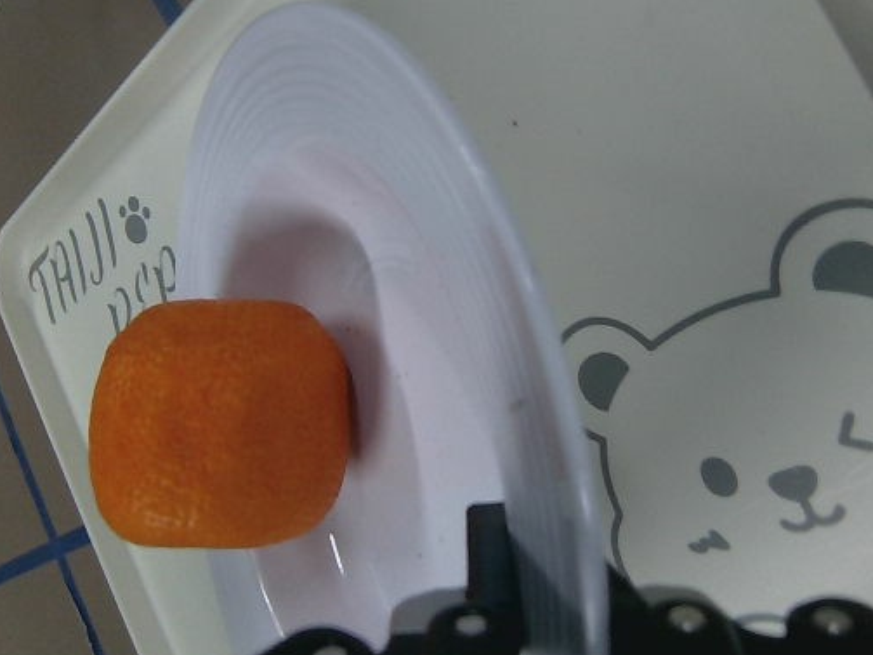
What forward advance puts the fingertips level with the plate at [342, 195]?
About 1.8 in.
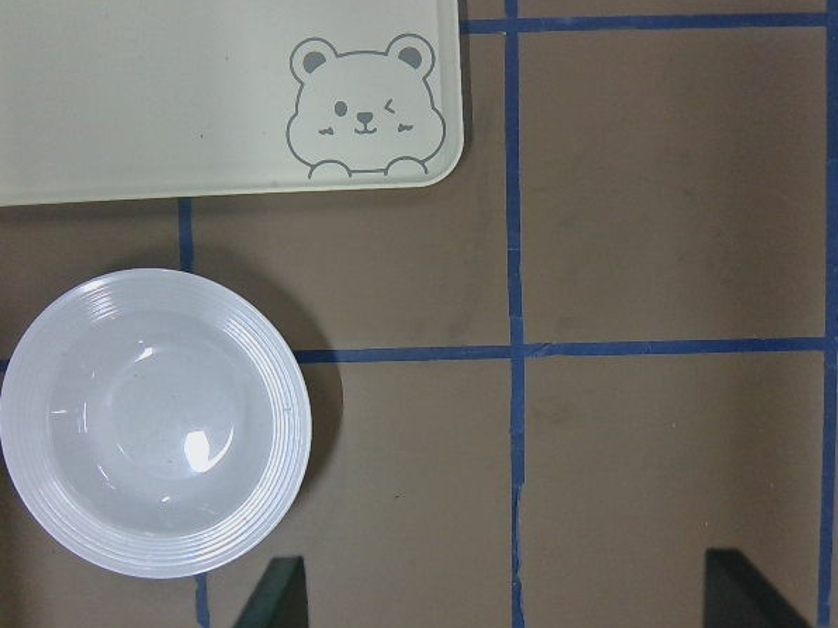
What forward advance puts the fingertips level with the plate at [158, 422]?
About 12.9 in.
